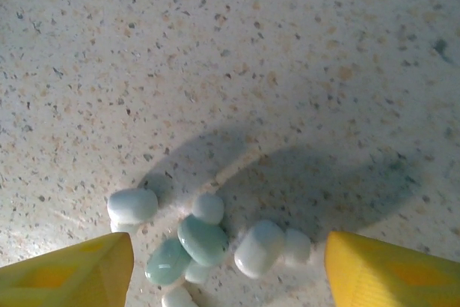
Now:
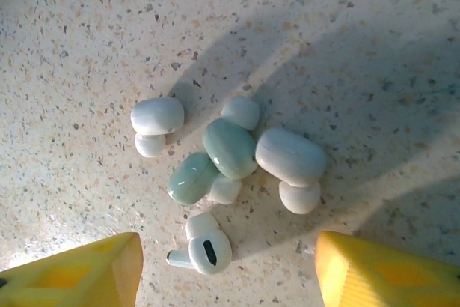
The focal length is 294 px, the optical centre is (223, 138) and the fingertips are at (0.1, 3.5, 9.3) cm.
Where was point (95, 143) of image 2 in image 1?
[64, 216]
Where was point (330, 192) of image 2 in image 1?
[285, 273]
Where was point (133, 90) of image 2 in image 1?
[105, 172]
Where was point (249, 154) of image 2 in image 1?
[219, 245]
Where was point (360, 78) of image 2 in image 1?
[308, 188]
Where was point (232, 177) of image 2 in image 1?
[204, 265]
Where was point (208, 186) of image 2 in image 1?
[182, 270]
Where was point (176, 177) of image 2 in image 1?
[153, 262]
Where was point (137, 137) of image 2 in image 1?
[113, 223]
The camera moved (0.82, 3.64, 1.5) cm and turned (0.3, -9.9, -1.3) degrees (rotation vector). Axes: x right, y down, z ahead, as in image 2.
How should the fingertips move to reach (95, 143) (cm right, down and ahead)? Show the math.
Match in image 1: (64, 216)
Lens distortion: small
Without the rotation = (64, 216) rotated by (-0.3, 9.9, 1.3) degrees = (123, 209)
Parallax in y = 209 − 143 = 66 px
Pixels from centre = 209 − 138 = 71 px
Depth = (focal length × move down − pixels from centre × move ahead) ÷ parallax = (294 × 3.64 − 71 × 1.5) ÷ 66 = (1070.16 − 106.5) ÷ 66 = 963.66 ÷ 66 = 14.6 cm
Right of the camera = (x − centre x) × depth ÷ focal length = (95 − 223) × 14.6 ÷ 294 = -6.4 cm
Down from the camera = (y − centre y) × depth ÷ focal length = (143 − 138) × 14.6 ÷ 294 = 0.2 cm
From the fingertips = (right, down, depth) − fingertips = (-6.4, 0.2, 14.6) − (0.1, 3.5, 9.3) = (-6.5, -3.3, 5.3) cm
Between the fingers? no
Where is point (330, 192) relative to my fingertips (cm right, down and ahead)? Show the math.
Match in image 1: (285, 273)
Lens distortion: small
Without the rotation = (285, 273) rotated by (-0.3, 9.9, 1.3) degrees = (338, 284)
Parallax in y = 284 − 192 = 92 px
Pixels from centre = 284 − 138 = 146 px
Depth = (focal length × move down − pixels from centre × move ahead) ÷ parallax = (294 × 3.64 − 146 × 1.5) ÷ 92 = (1070.16 − 219) ÷ 92 = 851.16 ÷ 92 = 9.3 cm
Right of the camera = (x − centre x) × depth ÷ focal length = (330 − 223) × 9.3 ÷ 294 = 3.4 cm
Down from the camera = (y − centre y) × depth ÷ focal length = (192 − 138) × 9.3 ÷ 294 = 1.7 cm
From the fingertips = (right, down, depth) − fingertips = (3.4, 1.7, 9.3) − (0.1, 3.5, 9.3) = (3.3, -1.8, 0.0) cm
Between the fingers? maybe
